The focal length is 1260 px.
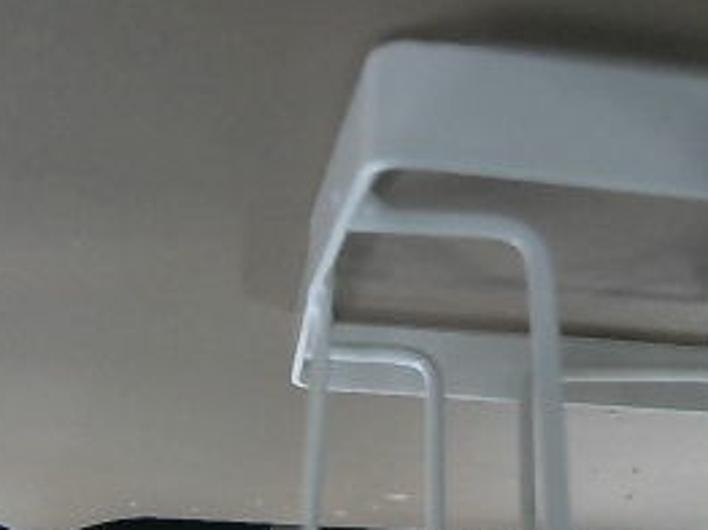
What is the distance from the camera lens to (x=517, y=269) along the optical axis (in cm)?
22.0

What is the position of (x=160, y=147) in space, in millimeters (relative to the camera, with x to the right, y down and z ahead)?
(-26, -16, 173)

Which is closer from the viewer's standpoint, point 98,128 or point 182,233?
point 98,128

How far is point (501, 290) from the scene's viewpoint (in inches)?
9.13

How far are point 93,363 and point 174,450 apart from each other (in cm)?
14.7

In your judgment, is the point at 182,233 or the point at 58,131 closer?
the point at 58,131

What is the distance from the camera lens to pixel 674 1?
12.5cm

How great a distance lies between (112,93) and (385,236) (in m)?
0.06

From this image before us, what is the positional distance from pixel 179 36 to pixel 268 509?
534 millimetres

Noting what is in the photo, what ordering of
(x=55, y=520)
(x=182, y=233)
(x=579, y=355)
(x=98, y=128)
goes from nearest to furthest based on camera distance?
(x=98, y=128)
(x=182, y=233)
(x=579, y=355)
(x=55, y=520)

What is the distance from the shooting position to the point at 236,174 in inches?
7.15

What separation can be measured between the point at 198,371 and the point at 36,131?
15.7 centimetres

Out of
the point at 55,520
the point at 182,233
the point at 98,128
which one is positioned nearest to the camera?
the point at 98,128

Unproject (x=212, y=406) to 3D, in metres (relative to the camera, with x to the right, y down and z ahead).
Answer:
(-0.041, 0.041, 0.368)

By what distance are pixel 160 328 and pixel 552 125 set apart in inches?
6.17

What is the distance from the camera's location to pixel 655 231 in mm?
193

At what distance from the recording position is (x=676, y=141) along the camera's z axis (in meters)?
0.14

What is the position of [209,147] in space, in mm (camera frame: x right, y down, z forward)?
(-19, -16, 172)

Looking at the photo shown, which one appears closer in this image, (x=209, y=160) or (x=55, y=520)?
(x=209, y=160)

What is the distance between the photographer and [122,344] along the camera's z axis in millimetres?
294

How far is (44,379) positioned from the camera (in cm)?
33.8

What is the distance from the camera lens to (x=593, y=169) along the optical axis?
0.14 meters
